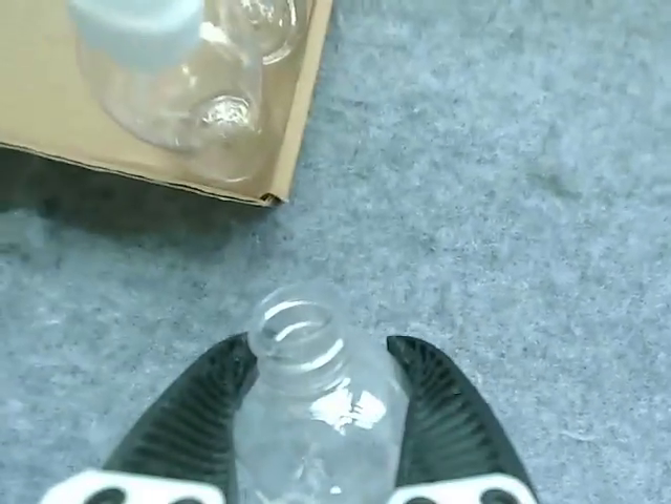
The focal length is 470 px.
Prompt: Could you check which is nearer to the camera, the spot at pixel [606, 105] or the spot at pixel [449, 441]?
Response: The spot at pixel [449, 441].

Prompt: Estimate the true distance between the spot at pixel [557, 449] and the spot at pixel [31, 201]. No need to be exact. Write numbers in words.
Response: Twenty-five centimetres.

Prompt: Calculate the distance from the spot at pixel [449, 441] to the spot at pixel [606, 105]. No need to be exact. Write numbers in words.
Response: Nineteen centimetres.

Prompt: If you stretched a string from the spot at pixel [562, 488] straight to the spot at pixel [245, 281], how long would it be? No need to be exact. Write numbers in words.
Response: Seventeen centimetres.

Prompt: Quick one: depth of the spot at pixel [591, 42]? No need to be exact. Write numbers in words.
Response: Twenty-one centimetres.

